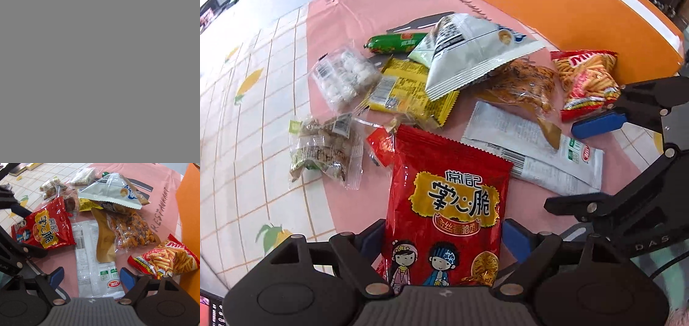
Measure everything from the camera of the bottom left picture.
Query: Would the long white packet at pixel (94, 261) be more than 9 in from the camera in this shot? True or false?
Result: False.
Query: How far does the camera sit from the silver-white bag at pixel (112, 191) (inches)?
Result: 6.0
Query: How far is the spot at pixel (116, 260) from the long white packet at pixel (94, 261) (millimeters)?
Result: 34
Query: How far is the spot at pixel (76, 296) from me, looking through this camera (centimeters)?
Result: 14.6
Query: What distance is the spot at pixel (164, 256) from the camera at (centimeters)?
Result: 12.3
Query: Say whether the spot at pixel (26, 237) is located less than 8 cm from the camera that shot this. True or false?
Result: False.
